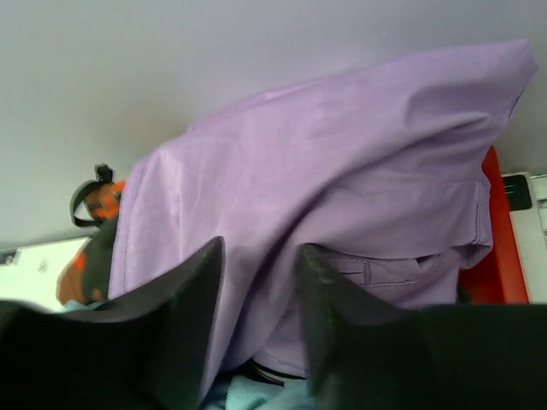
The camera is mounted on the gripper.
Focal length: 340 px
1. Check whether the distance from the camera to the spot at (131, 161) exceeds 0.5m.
no
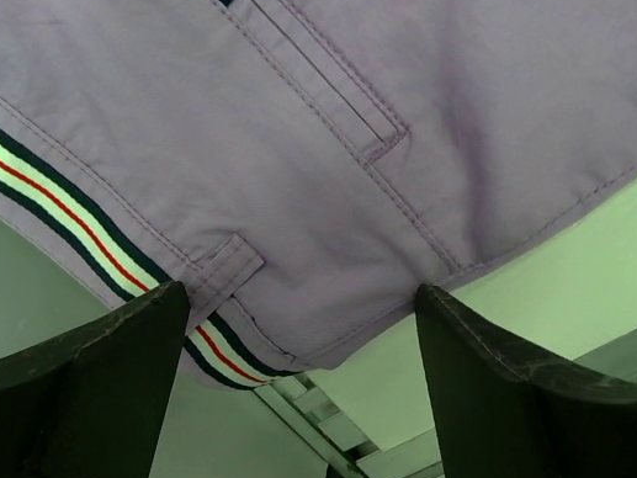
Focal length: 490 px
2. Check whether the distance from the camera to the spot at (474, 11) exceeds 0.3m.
no
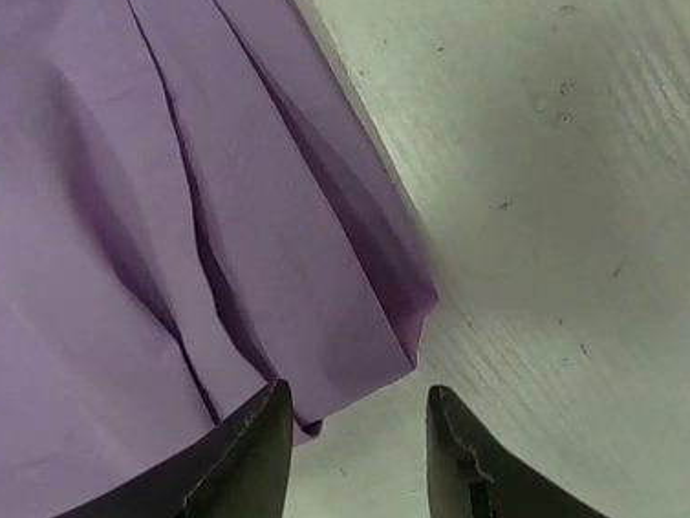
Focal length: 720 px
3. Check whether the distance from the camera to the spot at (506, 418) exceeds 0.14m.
yes
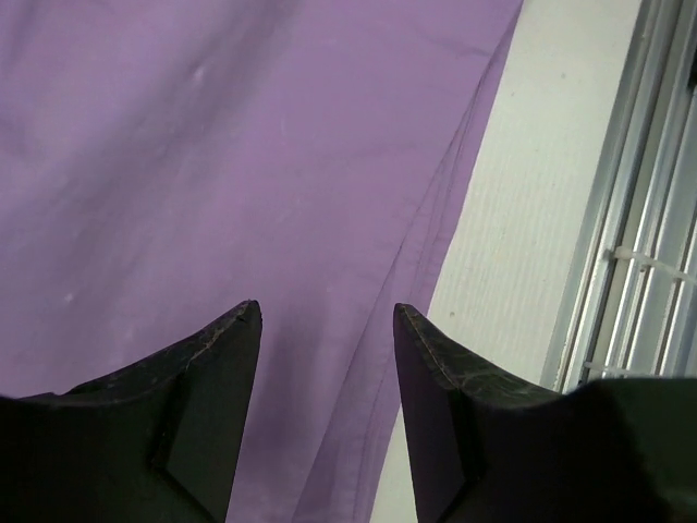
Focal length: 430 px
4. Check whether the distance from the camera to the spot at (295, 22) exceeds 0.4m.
no
